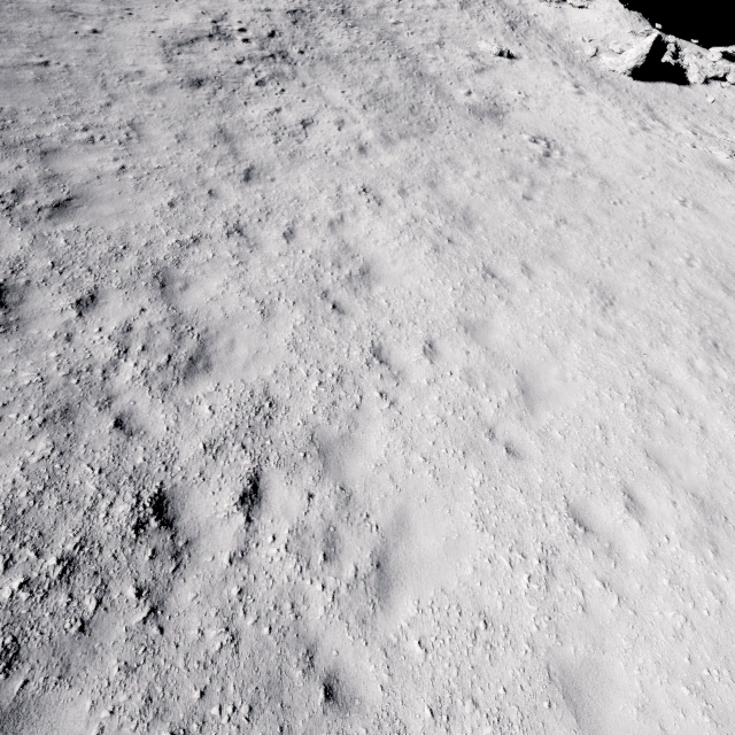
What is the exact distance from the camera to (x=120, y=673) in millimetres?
3541

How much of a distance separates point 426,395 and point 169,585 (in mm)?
4521

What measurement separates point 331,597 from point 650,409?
6.91 m

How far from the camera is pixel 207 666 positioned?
3.77 meters

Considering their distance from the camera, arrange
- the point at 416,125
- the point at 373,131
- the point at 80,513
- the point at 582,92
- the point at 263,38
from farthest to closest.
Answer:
the point at 582,92
the point at 263,38
the point at 416,125
the point at 373,131
the point at 80,513

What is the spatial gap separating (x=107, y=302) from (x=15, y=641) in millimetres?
4512

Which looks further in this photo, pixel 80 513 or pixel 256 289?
pixel 256 289

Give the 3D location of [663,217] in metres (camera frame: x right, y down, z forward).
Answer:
(10.06, -5.10, 12.51)

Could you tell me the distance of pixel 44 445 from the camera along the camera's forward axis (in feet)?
14.8

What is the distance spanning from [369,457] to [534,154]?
14.2 m

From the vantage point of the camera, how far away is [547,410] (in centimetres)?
686

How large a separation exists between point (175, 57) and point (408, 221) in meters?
9.32

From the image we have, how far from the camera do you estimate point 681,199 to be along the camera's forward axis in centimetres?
1370

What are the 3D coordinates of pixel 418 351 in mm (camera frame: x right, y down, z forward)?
(994, -301, 7145)

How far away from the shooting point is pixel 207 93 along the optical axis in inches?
429

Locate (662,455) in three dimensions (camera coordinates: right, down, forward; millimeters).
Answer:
(5320, 1587, 6637)

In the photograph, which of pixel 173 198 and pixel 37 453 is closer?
pixel 37 453

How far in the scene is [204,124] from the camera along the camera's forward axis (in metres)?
9.89

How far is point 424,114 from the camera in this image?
14.5 m

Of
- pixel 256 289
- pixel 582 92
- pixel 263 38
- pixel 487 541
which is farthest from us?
pixel 582 92

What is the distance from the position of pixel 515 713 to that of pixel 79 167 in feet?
37.6

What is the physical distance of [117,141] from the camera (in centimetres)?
831

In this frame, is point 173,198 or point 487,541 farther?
point 173,198
